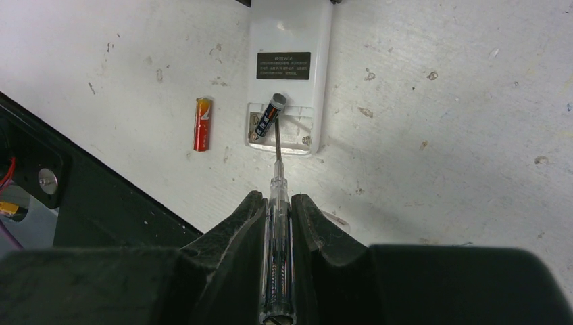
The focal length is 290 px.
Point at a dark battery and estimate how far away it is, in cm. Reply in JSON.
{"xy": [277, 103], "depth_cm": 19.3}
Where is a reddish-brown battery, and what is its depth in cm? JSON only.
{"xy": [203, 101], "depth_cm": 23.0}
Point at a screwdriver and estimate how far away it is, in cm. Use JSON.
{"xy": [277, 286], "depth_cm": 10.0}
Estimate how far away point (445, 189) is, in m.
0.188
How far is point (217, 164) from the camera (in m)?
0.245
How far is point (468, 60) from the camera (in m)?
0.171
